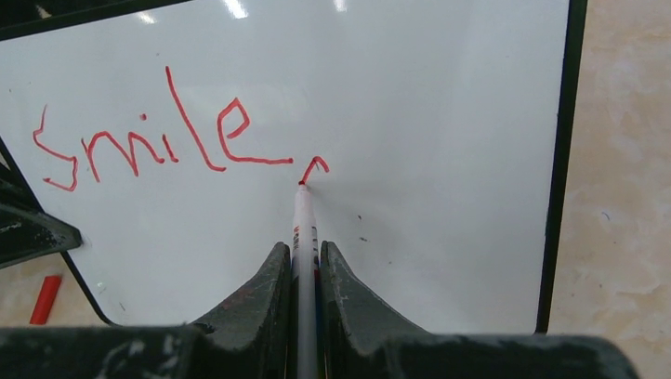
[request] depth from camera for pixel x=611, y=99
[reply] ~12.3 inches.
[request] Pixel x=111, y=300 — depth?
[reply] ~10.9 inches.
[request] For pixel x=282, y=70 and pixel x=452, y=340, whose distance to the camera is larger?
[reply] Pixel x=282, y=70.
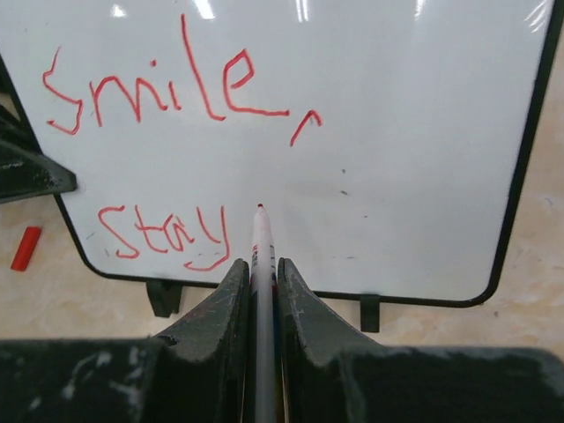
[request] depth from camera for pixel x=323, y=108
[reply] ~7.9 inches.
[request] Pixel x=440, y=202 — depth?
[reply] ~8.3 inches.
